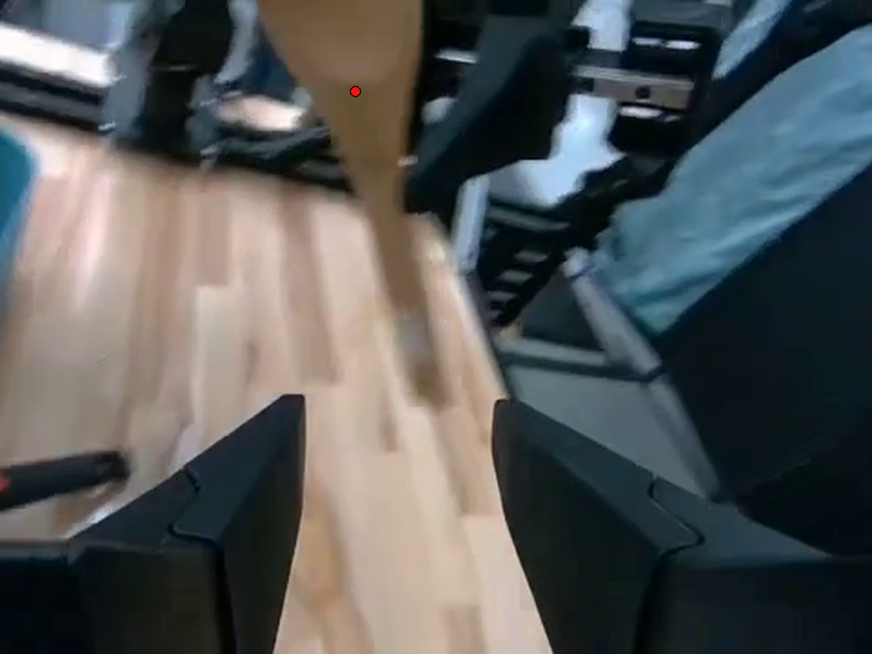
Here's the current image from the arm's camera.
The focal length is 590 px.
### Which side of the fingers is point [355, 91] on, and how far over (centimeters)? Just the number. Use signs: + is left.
0.9

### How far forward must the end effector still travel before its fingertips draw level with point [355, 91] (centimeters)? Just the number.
9.6

